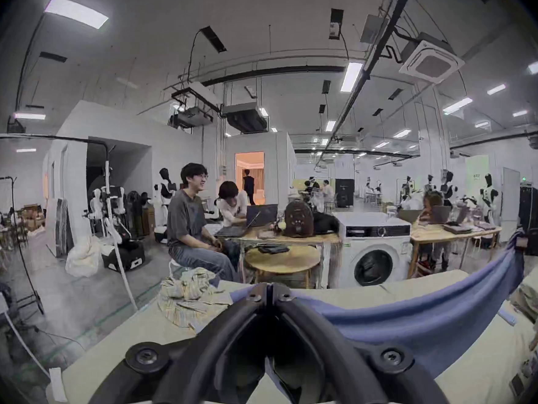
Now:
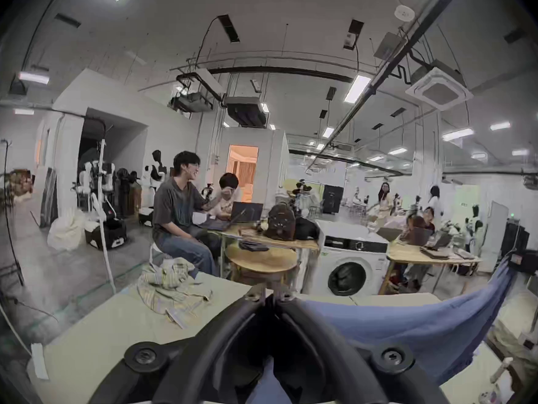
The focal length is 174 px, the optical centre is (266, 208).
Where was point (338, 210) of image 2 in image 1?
[352, 202]
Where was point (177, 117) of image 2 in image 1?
[179, 134]
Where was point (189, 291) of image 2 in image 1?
[212, 300]
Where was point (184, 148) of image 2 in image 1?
[189, 161]
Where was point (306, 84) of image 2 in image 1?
[300, 82]
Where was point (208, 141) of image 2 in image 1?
[213, 153]
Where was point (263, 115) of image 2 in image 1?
[263, 119]
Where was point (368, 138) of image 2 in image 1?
[371, 126]
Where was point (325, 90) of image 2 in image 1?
[320, 84]
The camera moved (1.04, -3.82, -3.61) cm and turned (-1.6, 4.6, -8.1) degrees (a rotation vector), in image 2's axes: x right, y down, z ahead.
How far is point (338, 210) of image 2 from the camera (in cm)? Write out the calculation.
In image 1: (352, 202)
Lens distortion: too large to triangulate
Depth by eye ≈ 737.0 cm
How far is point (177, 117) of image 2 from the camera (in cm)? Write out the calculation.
In image 1: (179, 134)
Lens distortion: too large to triangulate
Depth by eye ≈ 459.8 cm
